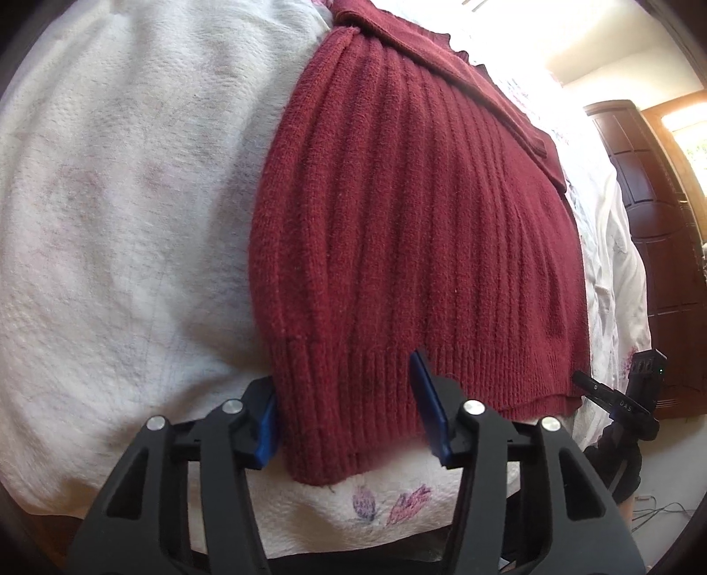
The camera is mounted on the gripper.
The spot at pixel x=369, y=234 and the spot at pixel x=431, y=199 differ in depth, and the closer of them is the spot at pixel x=369, y=234.
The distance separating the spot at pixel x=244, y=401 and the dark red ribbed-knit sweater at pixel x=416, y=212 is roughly 135 mm.
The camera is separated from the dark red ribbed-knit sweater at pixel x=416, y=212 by 156 mm.
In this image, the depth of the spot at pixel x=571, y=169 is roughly 497 mm.
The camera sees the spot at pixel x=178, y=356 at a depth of 89 mm.
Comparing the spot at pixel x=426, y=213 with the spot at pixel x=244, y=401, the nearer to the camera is the spot at pixel x=244, y=401.
